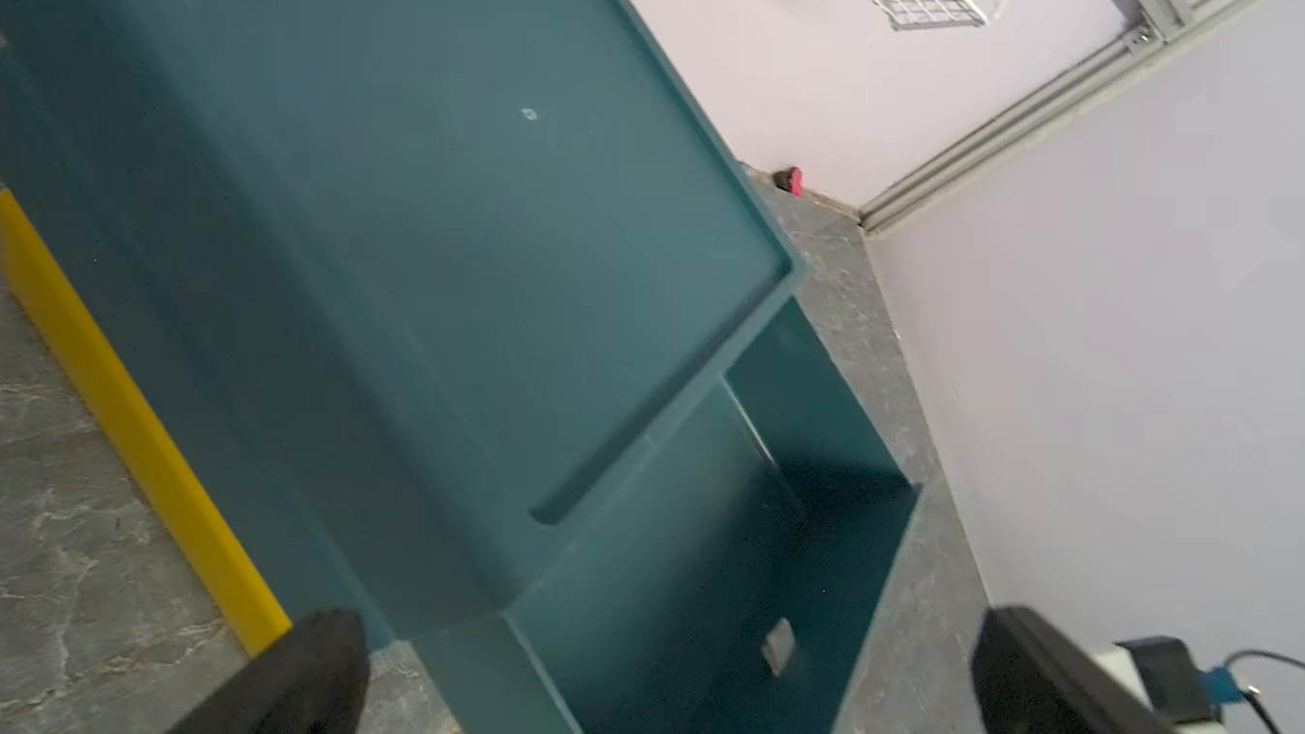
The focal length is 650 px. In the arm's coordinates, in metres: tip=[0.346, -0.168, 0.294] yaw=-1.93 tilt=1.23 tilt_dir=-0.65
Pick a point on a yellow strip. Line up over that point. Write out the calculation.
Yellow strip: pixel (125, 405)
Where the gripper would land: (481, 687)
Error right in the image ≈ -0.083 m
Error up in the image ≈ 0.095 m
Image right, in the arm's axes = (cos(yaw), sin(yaw)) = (cos(-1.93), sin(-1.93)) = (-0.352, -0.936)
Image up, in the arm's axes = (-sin(yaw), cos(yaw)) = (0.936, -0.352)
Move = error right × image right + error up × image up = -0.083 × (-0.352, -0.936) + 0.095 × (0.936, -0.352) = (0.118, 0.044) m
Target = tip + move = (0.346, -0.168) + (0.118, 0.044) = (0.464, -0.124) m
Distance to move = √(0.118² + 0.044²) = 0.126 m
Already lined up (within 0.02 m)? 0.126 ≥ 0.02, so no
